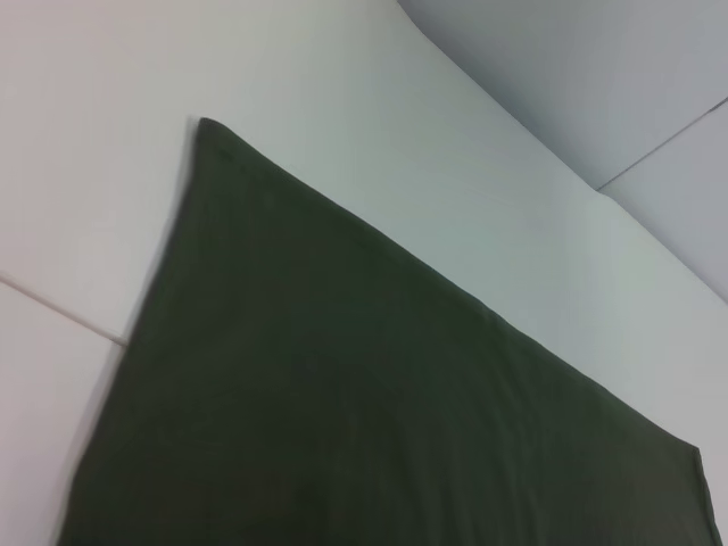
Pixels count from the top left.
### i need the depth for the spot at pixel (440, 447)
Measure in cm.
39.7 cm

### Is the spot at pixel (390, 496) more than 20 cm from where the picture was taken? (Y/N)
Y

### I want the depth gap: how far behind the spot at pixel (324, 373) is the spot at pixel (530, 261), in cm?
26.8 cm

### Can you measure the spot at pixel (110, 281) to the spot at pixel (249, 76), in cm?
22.6 cm

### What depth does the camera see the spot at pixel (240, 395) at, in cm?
31.9 cm

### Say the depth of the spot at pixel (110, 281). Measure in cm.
31.0 cm

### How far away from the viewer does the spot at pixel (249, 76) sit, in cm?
48.2 cm

